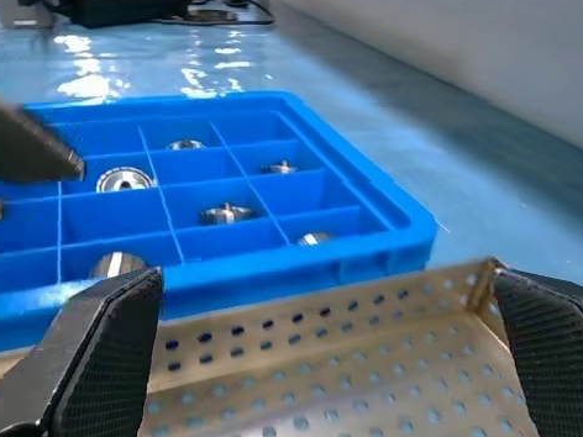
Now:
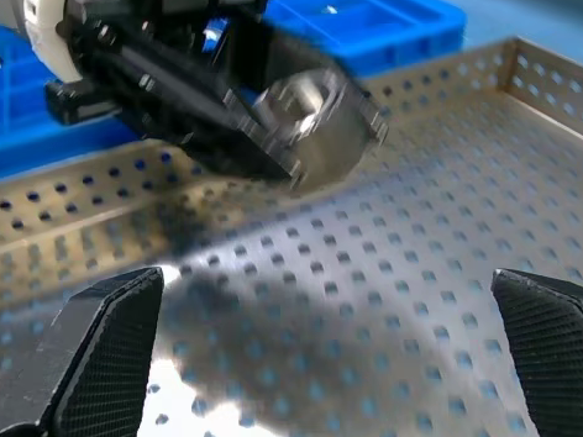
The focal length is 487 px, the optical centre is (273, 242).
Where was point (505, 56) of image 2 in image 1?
[480, 275]
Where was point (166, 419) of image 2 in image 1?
out of view
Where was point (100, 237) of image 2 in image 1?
out of view
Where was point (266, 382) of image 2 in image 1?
out of view
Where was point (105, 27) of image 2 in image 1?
out of view
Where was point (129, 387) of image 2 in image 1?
on the gripper
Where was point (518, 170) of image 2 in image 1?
out of view
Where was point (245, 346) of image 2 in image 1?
out of view
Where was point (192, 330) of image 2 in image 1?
out of view
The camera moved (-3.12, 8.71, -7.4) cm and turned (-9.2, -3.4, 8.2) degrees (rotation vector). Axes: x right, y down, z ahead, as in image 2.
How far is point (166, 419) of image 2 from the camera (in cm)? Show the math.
Same point in image 1: out of view, so can't triangulate
Depth ≈ 19.0 cm
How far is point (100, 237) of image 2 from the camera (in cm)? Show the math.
Same point in image 1: out of view, so can't triangulate
Depth ≈ 26.6 cm
